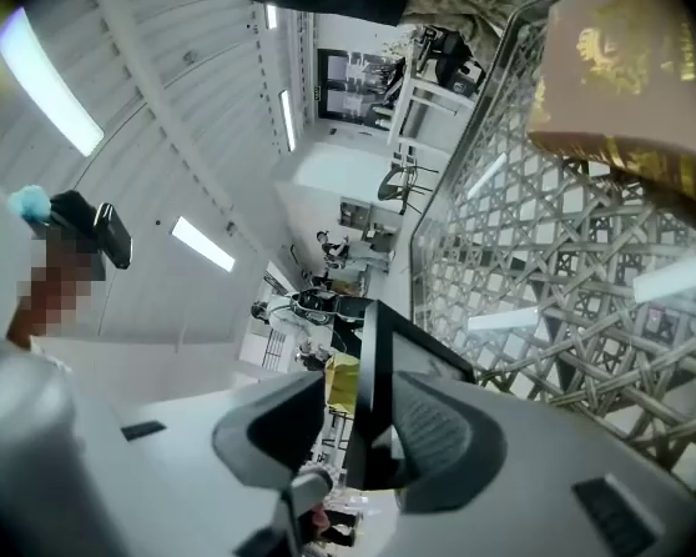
Operator: How far is pixel <188, 315> beyond pixel <387, 110> as seen from the camera? Round it.
Robot: roughly 0.8 m
Operator: How far is pixel <183, 325> beyond pixel <482, 290> as seen from the camera? Round it.
Robot: roughly 1.7 m
Operator: How far is pixel <384, 169> beyond pixel <391, 114> as seen from the camera? Round it.
Robot: roughly 2.2 m
Operator: Could you estimate how far pixel <318, 133> is from the camera? Round it.
Robot: roughly 4.0 m
Operator: Please give distance of pixel <391, 114> from pixel <384, 169>. Round it.
Robot: roughly 2.4 m
